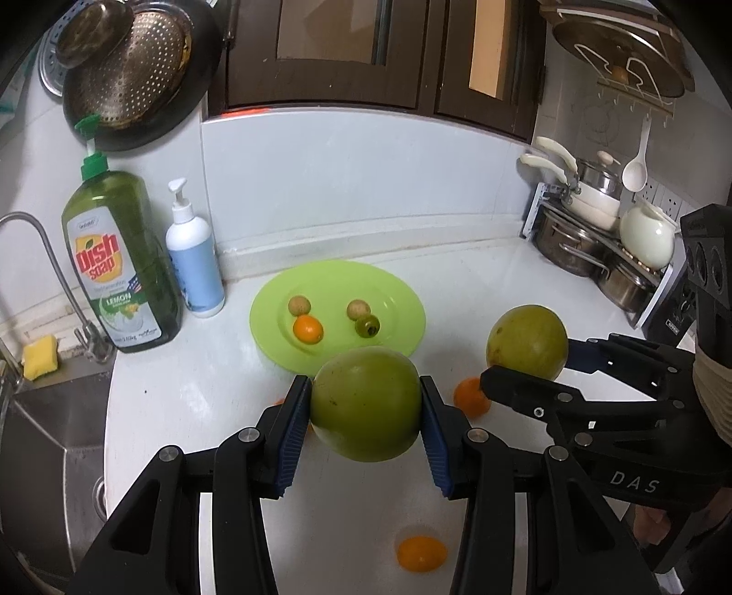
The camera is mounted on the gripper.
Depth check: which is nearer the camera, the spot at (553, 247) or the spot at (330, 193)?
the spot at (330, 193)
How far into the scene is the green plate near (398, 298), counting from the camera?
roughly 0.388m
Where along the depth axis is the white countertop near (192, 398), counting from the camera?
roughly 0.253m
